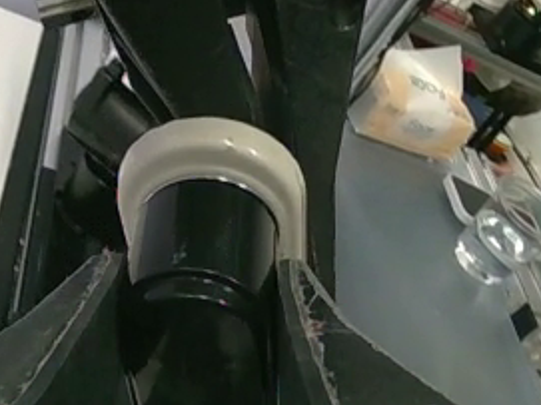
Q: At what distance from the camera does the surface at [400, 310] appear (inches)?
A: 29.5 inches
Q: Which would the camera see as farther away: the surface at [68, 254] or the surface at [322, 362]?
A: the surface at [68, 254]
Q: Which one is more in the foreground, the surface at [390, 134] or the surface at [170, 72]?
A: the surface at [170, 72]
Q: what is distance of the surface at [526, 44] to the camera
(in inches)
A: 58.1 inches
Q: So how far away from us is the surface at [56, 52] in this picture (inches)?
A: 29.1 inches
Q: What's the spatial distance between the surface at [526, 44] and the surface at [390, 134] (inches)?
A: 26.5 inches
